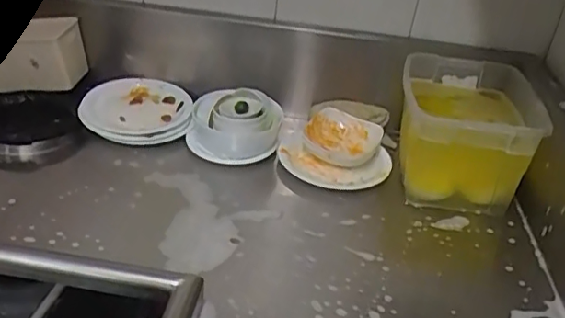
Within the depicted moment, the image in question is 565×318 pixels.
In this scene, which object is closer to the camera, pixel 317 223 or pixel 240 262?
pixel 240 262

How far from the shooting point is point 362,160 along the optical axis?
1.15 meters

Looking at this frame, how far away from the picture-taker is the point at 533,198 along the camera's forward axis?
0.97 metres

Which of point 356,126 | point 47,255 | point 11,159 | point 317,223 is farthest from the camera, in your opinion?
point 356,126

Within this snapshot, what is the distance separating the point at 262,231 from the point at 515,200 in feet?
1.56

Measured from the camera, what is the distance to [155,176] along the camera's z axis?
108.7 cm

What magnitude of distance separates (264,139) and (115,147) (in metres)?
0.31

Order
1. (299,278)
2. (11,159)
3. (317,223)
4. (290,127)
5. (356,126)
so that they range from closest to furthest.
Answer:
(299,278)
(317,223)
(11,159)
(356,126)
(290,127)

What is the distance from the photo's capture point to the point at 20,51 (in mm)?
1218

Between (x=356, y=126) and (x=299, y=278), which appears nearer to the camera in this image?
(x=299, y=278)

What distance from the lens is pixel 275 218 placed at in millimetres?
978

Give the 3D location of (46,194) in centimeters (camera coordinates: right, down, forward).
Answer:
(-43.7, 6.6, 101.3)

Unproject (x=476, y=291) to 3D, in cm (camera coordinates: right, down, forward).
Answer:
(30.3, 20.8, 85.6)

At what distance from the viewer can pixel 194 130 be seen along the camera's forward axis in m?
1.18

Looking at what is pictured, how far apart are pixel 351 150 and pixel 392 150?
0.11 metres

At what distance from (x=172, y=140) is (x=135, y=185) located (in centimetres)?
18.1

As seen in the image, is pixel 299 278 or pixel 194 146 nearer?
pixel 299 278

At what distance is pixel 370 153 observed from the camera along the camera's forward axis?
1179 millimetres

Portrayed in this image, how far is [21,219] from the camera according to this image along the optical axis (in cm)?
90.8

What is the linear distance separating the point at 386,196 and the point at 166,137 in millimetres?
484

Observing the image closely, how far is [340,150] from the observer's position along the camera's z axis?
1.20 metres

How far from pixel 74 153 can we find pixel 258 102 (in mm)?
406

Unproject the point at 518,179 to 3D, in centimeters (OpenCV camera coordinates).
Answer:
(42.8, 3.8, 99.1)
